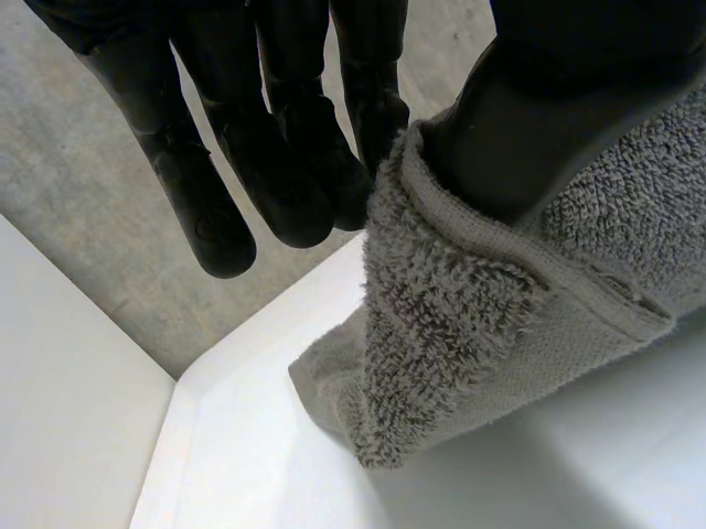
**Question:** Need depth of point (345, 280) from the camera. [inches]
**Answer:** 22.3 inches.

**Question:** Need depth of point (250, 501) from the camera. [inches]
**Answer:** 12.8 inches.

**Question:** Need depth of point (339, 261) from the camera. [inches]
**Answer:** 25.2 inches.

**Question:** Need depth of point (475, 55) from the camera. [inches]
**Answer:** 26.1 inches.

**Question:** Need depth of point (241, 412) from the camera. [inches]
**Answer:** 17.6 inches.

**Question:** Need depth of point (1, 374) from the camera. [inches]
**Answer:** 15.6 inches.

